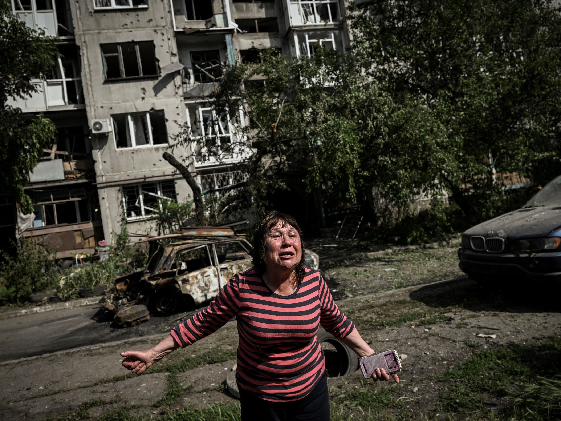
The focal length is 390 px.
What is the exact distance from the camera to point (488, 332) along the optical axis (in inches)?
196

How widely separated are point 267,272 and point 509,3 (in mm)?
16695

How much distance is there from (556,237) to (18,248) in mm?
14086

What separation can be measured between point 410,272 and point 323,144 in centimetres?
410

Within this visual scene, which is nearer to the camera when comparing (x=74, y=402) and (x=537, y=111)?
(x=74, y=402)

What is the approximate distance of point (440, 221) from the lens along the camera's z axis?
13.5 meters

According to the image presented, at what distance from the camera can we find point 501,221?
641cm

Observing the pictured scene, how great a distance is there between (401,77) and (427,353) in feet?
36.6

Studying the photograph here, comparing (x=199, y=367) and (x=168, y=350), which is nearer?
(x=168, y=350)

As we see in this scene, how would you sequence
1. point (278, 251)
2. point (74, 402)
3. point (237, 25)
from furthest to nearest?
point (237, 25) > point (74, 402) > point (278, 251)

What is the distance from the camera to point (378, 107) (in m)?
11.0

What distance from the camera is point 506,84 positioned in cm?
1258

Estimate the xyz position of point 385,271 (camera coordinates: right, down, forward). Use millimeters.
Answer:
(2706, 1589, 10066)

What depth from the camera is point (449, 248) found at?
12.0 metres

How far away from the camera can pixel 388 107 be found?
1108 centimetres

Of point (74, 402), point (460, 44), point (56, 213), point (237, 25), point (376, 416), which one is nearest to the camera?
point (376, 416)

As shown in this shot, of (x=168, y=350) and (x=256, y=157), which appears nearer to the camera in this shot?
(x=168, y=350)

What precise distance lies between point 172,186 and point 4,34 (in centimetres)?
859

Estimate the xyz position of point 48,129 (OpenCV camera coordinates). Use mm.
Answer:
(-9706, -3384, 16120)

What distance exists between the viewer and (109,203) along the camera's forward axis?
58.9 ft

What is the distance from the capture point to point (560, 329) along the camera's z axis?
188 inches

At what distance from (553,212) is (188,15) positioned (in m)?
21.9

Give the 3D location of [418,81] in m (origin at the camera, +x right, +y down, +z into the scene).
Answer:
(4.75, -4.43, 13.36)
